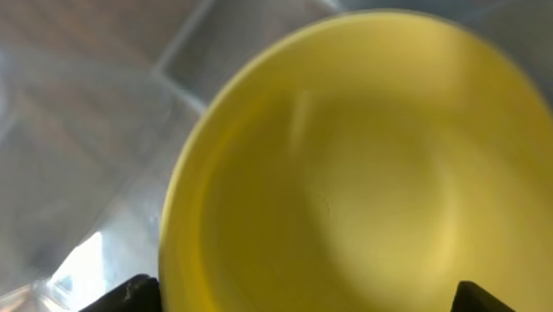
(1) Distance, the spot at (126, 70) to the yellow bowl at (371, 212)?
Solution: Measured in 3D, the distance from the spot at (126, 70) to the yellow bowl at (371, 212) is 119 mm.
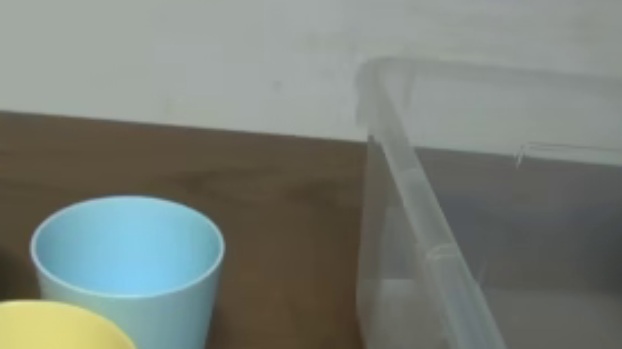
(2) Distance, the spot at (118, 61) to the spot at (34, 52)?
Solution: Measured in 3D, the distance from the spot at (118, 61) to the spot at (34, 52) is 66 mm.
